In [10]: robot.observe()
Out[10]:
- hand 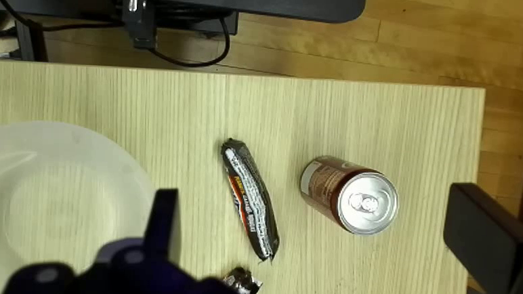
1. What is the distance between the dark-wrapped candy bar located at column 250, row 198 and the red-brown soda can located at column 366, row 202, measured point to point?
~11.2 centimetres.
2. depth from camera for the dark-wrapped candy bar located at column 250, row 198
~47.5 centimetres.
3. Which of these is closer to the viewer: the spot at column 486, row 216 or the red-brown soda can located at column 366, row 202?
The spot at column 486, row 216.
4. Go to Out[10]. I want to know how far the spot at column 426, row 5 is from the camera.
~130.0 centimetres.
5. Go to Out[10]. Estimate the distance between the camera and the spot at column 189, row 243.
~49.4 centimetres.
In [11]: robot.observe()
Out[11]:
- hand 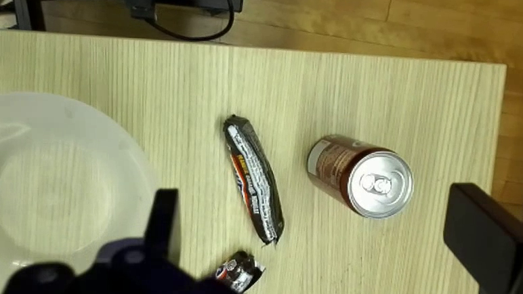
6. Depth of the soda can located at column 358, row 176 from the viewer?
~38.8 centimetres.
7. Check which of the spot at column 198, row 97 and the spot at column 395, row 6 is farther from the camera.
The spot at column 395, row 6.
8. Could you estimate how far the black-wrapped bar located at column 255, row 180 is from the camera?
~44.8 centimetres.
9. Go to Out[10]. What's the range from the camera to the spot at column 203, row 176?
~49.0 centimetres.
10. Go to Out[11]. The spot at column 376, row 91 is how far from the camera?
~49.1 centimetres.
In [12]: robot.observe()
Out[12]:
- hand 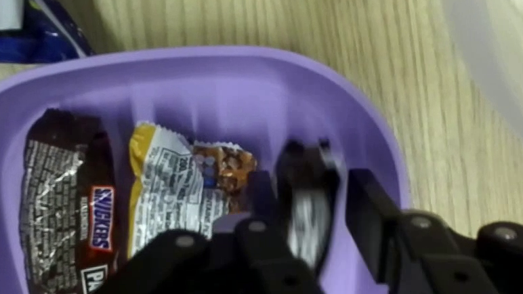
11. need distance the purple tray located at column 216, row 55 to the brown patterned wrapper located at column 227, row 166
~4.6 centimetres.
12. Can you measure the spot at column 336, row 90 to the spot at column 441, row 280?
~9.7 centimetres.
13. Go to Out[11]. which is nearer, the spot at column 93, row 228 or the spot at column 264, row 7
The spot at column 93, row 228.
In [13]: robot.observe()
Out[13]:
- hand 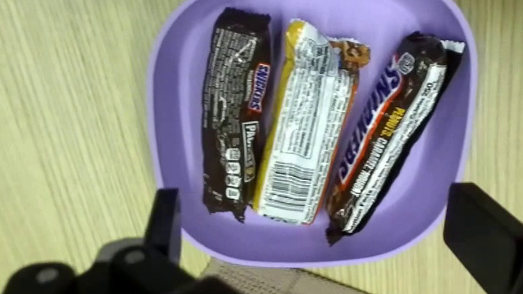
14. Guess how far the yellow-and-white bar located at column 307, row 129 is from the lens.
~28.8 centimetres.
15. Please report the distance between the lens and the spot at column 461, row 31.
~27.3 centimetres.
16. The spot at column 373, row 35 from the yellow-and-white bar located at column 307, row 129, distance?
~6.8 centimetres.
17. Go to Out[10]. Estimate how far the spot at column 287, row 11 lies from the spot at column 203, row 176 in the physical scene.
~17.6 centimetres.
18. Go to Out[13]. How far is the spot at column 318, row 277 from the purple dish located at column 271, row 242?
~5.4 centimetres.
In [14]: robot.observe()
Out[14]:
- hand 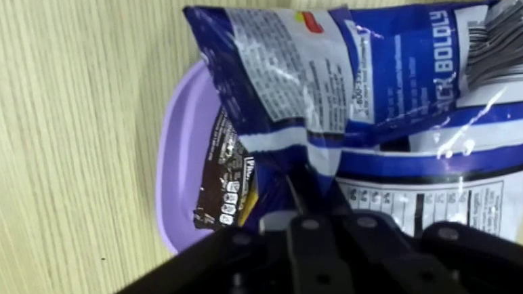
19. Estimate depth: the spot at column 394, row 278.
~9.8 centimetres.
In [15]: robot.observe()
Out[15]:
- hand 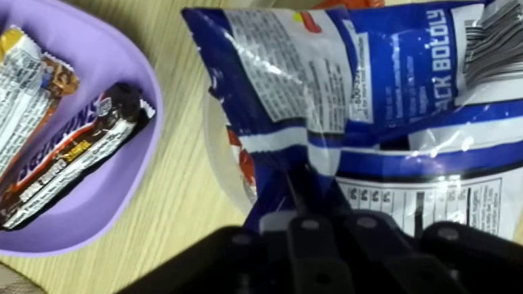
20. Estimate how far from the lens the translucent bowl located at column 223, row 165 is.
~26.7 centimetres.
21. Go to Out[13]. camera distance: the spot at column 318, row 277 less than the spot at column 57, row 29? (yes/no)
No.
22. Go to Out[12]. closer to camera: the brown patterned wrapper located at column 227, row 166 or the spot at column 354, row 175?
The spot at column 354, row 175.
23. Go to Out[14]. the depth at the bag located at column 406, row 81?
~16.4 centimetres.
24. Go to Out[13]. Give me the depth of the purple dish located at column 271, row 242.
~33.8 centimetres.
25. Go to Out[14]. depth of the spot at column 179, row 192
~33.9 centimetres.
